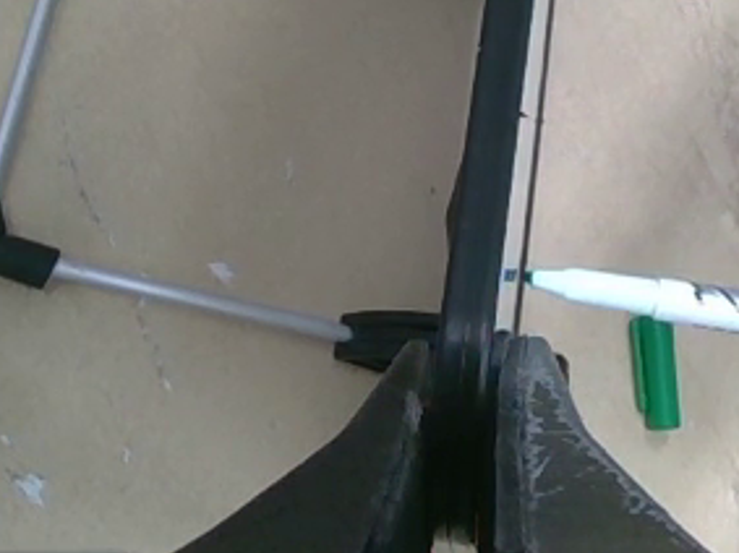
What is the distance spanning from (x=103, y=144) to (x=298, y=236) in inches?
2.32

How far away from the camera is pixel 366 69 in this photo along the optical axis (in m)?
0.35

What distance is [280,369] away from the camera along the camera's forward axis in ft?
1.03

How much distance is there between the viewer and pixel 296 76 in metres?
0.34

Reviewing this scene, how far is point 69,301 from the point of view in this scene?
0.955 feet

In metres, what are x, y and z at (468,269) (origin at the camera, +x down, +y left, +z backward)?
(-0.001, -0.011, -0.122)

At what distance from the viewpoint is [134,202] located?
304mm

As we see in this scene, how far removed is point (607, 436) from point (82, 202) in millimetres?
180

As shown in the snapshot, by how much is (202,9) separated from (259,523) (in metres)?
0.26

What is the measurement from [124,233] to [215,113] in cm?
4.4

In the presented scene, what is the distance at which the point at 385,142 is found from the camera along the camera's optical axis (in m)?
0.35

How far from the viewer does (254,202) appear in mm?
321

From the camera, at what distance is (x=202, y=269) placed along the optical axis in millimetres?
310

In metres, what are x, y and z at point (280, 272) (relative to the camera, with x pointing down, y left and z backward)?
(-0.002, 0.023, -0.321)

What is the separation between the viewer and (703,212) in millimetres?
412

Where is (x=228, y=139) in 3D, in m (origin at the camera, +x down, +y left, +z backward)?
(-0.039, 0.038, -0.321)

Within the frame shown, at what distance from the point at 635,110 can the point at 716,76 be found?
5.3 cm

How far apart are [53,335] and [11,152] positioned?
0.152 feet
